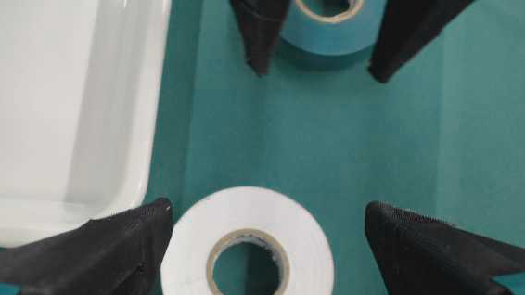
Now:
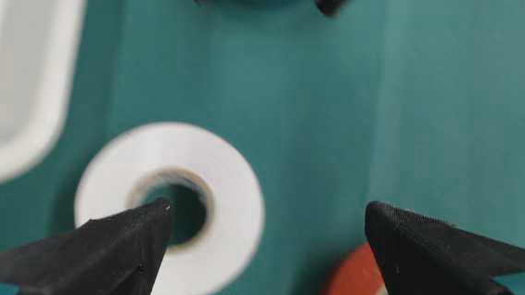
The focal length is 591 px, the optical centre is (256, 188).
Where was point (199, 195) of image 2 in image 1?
[272, 254]
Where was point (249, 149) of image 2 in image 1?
[317, 209]
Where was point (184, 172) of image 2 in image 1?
[256, 231]
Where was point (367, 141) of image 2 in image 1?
[431, 197]
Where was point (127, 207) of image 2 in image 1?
[205, 268]
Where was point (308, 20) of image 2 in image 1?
[368, 84]
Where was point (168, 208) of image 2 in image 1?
on the gripper
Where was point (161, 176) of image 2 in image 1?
[236, 237]
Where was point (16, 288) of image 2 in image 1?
on the gripper
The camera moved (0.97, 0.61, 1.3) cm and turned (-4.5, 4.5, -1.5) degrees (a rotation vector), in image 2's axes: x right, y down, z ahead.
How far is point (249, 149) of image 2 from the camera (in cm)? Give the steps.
In image 1: (317, 209)
Lens distortion: small
With the camera's turn undone = (317, 209) rotated by (4.5, -4.5, 1.5) degrees = (270, 164)
Disparity in x = 270 - 249 = 21 px
Pixels from centre = 270 - 256 = 14 px
Depth = (focal length × move right - pixels from centre × move ahead) / disparity = (591 × 0.97 - 14 × 1.3) / 21 = (573.27 - 18.2) / 21 = 555.07 / 21 = 26.4 cm
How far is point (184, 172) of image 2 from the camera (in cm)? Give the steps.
In image 1: (256, 231)
Lens distortion: small
With the camera's turn undone = (256, 231) rotated by (4.5, -4.5, 1.5) degrees = (209, 184)
Disparity in x = 209 - 184 = 25 px
Pixels from centre = 209 - 256 = -47 px
Depth = (focal length × move right - pixels from centre × move ahead) / disparity = (591 × 0.97 - (-47) × 1.3) / 25 = (573.27 - (-61.1)) / 25 = 634.37 / 25 = 25.4 cm
